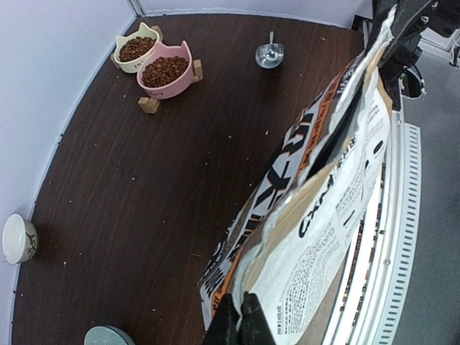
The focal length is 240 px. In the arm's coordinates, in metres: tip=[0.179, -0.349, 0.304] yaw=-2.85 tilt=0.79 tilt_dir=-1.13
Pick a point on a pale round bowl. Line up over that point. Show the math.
Pale round bowl: at (99, 334)
Spot straight below the gripper: (266, 274)
Error right in the picture ≈ -0.279 m
Error up in the picture ≈ -0.127 m
Picture right, in the arm's axes = (cos(yaw), sin(yaw)) = (cos(-2.85), sin(-2.85)) = (-0.958, -0.287)
Picture up, in the arm's axes = (-sin(yaw), cos(yaw)) = (0.287, -0.958)
Move = error right × picture right + error up × picture up = -0.279 × (-0.958, -0.287) + (-0.127) × (0.287, -0.958) = (0.231, 0.202) m
New position = tip + move = (0.179, -0.349) + (0.231, 0.202) = (0.410, -0.147) m
Length of the move = √(0.231² + 0.202²) = 0.307 m
Lined up to begin with (within 0.02 m)? 0.307 ≥ 0.02, so no
